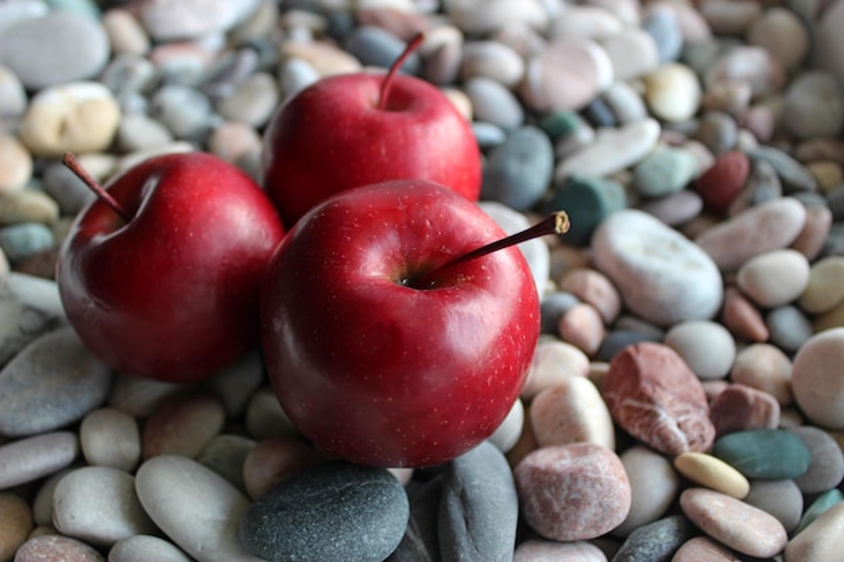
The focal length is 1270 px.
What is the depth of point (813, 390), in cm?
36.6
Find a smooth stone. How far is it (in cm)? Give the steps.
Position in the image: (657, 268)
Edges: (599, 225), (715, 313)
Apparent span = √((715 - 599)² + (313 - 225)²) = 146 px
Real span ≈ 4.7 cm
Depth = focal length × real span / apparent span = 1270 × 4.7 / 146 = 40.9 cm
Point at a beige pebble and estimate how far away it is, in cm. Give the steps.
Position in the image: (70, 119)
Edges: (20, 132), (119, 107)
Apparent span = √((119 - 20)² + (132 - 107)²) = 102 px
Real span ≈ 3.6 cm
Depth = focal length × real span / apparent span = 1270 × 3.6 / 102 = 44.8 cm
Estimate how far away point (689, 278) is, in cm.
40.1
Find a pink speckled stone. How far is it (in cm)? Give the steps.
Position in the image: (573, 491)
Edges: (517, 485), (630, 496)
Apparent span = √((630 - 517)² + (496 - 485)²) = 114 px
Real span ≈ 3.0 cm
Depth = focal length × real span / apparent span = 1270 × 3.0 / 114 = 33.4 cm
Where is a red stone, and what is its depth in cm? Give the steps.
Position in the image: (658, 399)
Edges: (618, 353), (705, 450)
Apparent span = √((705 - 618)² + (450 - 353)²) = 130 px
Real span ≈ 3.7 cm
Depth = focal length × real span / apparent span = 1270 × 3.7 / 130 = 36.1 cm
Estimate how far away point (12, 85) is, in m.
0.471
